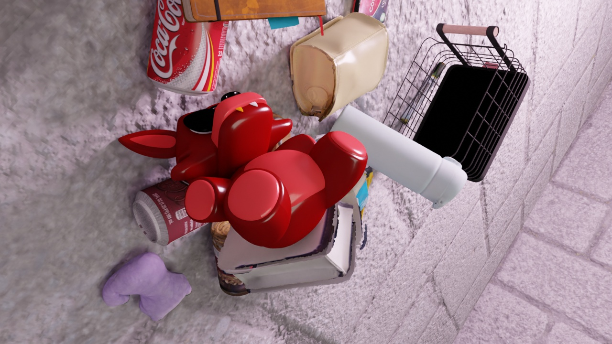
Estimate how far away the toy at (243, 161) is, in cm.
42.1
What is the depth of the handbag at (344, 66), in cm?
57.7
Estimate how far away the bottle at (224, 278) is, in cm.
58.8
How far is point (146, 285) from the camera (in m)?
0.49
